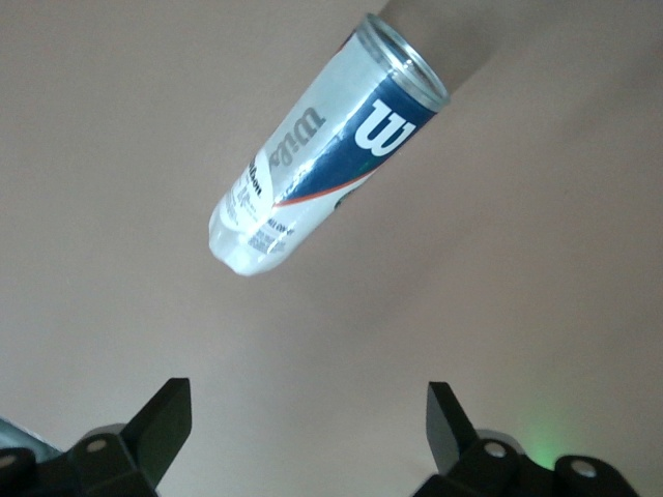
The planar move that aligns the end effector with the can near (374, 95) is 3.3cm to the right and 14.7cm up.
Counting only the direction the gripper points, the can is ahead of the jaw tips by 8.2cm.
